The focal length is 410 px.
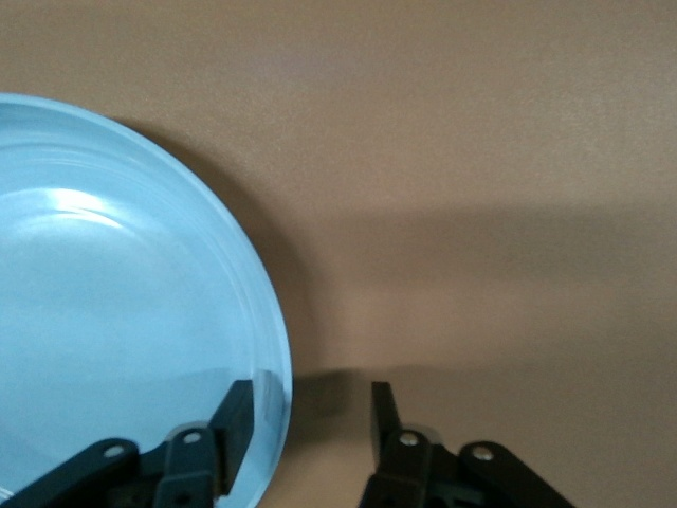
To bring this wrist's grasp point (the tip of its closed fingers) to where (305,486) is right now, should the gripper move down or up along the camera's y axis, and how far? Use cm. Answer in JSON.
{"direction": "down", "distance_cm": 4.3}

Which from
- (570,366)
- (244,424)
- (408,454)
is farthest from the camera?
(570,366)

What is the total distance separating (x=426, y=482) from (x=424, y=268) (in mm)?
84

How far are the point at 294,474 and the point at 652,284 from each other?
170 mm

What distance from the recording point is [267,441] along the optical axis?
15.9cm

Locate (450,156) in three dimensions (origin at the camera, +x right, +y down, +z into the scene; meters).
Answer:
(0.042, -0.039, 0.159)

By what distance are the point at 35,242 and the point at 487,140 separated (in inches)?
7.33

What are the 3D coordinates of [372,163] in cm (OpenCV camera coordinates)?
(1.2, -3.6, 16.0)

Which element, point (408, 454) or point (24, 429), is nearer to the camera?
point (408, 454)

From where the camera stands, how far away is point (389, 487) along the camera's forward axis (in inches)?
3.53

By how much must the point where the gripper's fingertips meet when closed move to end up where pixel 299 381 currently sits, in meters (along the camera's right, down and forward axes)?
(-0.007, -0.006, 0.011)

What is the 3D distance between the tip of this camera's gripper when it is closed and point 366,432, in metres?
0.03

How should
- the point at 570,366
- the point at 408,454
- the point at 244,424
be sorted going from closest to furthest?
1. the point at 408,454
2. the point at 244,424
3. the point at 570,366

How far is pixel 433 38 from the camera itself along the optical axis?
0.503ft

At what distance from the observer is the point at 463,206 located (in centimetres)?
16.1

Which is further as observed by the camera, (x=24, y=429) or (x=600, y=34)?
(x=24, y=429)

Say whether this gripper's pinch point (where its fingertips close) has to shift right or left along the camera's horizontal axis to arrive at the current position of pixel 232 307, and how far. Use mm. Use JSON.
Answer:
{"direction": "left", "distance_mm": 33}

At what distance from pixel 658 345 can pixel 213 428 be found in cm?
17.5

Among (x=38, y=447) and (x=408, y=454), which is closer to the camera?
(x=408, y=454)

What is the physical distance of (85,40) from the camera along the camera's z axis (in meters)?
0.16

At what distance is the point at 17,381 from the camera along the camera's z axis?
174mm

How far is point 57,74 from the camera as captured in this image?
16.0 cm

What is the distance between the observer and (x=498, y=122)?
0.16 metres

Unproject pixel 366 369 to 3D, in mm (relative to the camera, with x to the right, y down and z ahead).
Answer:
(11, 48, 172)

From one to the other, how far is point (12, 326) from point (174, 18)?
14.3 centimetres

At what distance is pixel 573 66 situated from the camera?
153 millimetres
